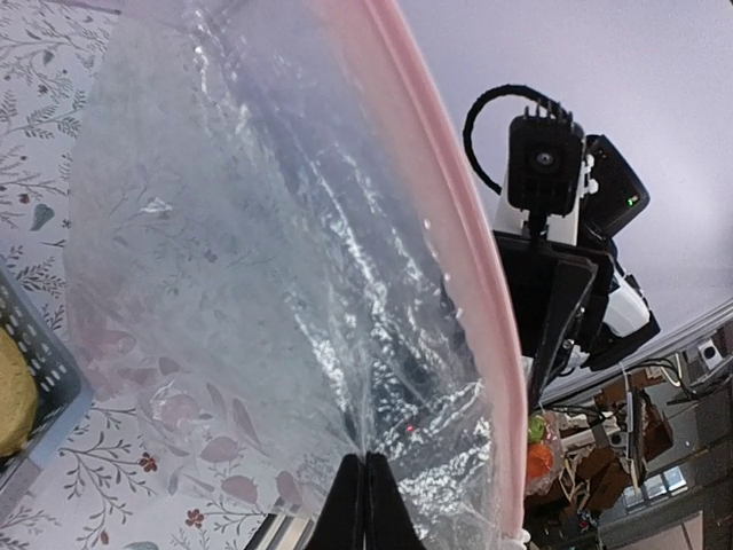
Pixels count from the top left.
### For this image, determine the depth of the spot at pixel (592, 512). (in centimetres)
351.2

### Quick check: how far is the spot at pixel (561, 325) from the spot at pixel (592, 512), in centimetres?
517.6

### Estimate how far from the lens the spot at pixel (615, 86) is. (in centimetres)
51.6

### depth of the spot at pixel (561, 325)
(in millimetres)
161

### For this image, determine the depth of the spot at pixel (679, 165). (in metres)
0.515

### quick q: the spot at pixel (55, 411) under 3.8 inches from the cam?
nope

